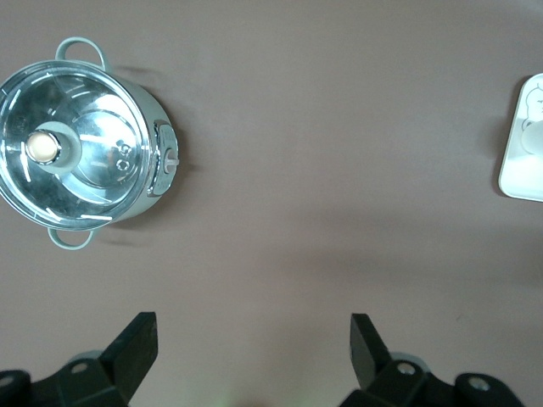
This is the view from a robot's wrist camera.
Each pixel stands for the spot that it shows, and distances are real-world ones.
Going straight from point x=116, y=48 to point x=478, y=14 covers 63.6 cm.
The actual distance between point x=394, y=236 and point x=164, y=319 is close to 47.9 cm.
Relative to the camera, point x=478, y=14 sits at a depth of 56.8 cm.
